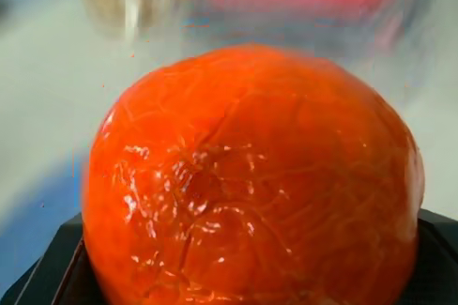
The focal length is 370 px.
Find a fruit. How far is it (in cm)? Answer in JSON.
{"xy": [251, 206], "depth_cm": 5.8}
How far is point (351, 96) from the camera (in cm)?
6.3
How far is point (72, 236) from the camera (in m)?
0.07
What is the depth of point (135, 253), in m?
0.06
